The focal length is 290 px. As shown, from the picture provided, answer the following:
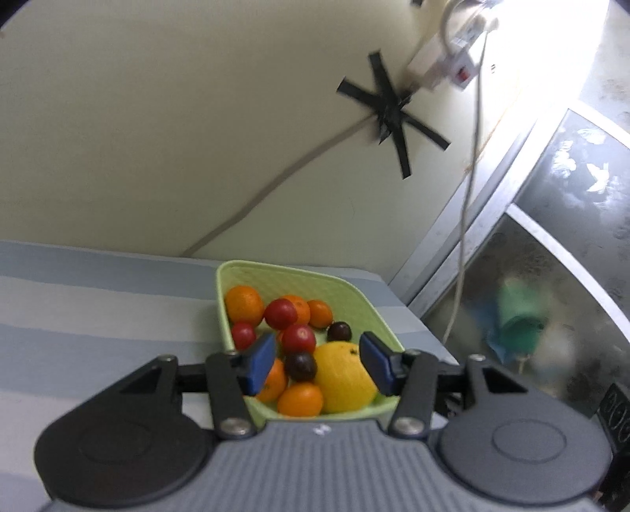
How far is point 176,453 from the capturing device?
0.046m

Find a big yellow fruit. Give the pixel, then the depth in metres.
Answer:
(344, 377), 0.209 metres

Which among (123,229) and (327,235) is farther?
(327,235)

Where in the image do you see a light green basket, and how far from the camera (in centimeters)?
(276, 272), 29.6 centimeters

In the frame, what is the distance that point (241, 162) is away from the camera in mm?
286

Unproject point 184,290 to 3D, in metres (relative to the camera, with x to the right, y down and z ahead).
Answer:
(-0.142, 0.021, 0.280)

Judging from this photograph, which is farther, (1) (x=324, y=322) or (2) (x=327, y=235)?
(2) (x=327, y=235)

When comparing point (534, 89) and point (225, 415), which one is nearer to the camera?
point (225, 415)

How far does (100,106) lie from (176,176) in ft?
0.366

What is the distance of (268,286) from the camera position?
29.6 centimetres

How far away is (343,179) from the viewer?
36.8 centimetres

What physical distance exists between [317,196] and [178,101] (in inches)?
8.18

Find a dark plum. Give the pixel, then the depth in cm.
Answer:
(300,366), 20.4 cm

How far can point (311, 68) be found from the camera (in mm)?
246

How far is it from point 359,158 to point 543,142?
385 mm

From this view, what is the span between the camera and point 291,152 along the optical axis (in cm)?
30.7

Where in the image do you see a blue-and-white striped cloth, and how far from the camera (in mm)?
(98, 307), 202 mm

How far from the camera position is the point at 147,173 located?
24.0cm

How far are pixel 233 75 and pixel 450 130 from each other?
337 millimetres

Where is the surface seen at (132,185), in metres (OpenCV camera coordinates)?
(-0.188, -0.084, 0.238)

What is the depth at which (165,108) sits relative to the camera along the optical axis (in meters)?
0.208
